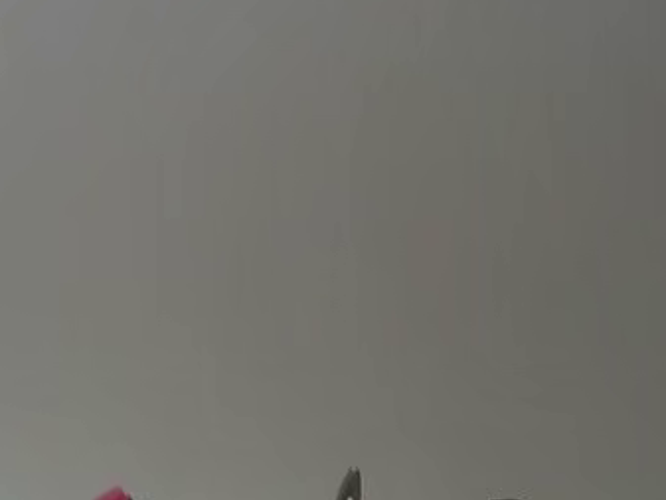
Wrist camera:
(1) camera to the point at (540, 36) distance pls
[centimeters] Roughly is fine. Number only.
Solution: 35
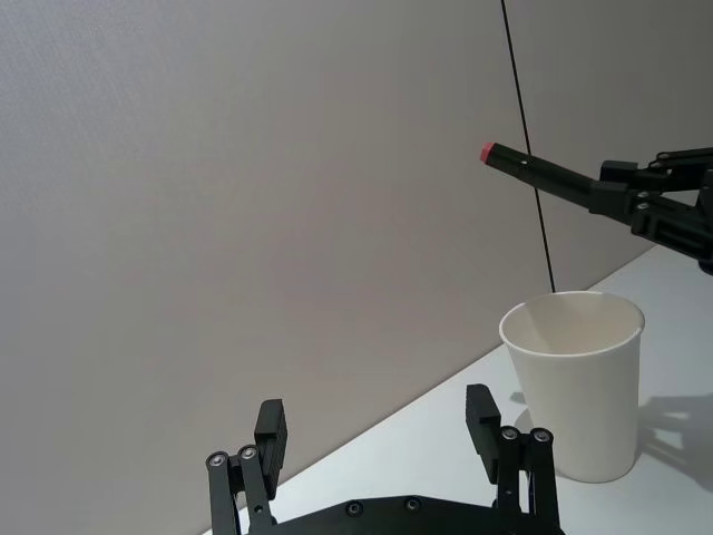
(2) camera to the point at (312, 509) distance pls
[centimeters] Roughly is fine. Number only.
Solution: 35
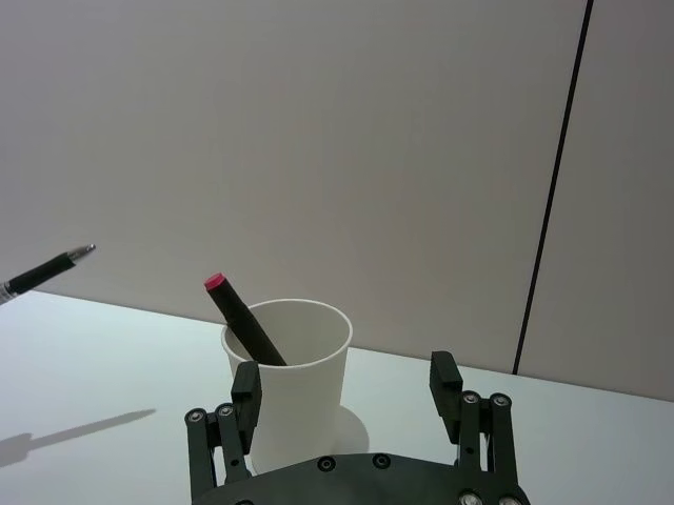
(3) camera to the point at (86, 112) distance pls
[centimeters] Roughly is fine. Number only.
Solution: 45
